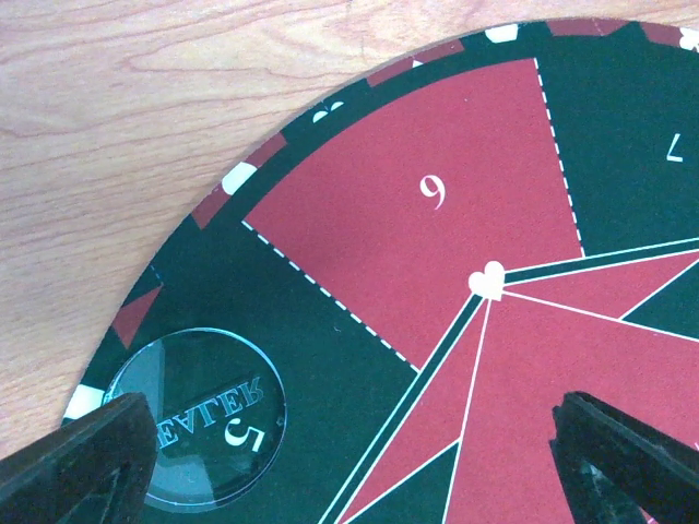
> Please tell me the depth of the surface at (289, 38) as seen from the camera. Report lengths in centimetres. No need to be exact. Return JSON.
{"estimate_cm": 17}
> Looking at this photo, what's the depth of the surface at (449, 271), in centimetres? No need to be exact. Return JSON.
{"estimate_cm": 17}
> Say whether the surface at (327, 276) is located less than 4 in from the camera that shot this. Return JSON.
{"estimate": false}
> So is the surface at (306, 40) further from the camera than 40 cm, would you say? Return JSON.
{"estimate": false}
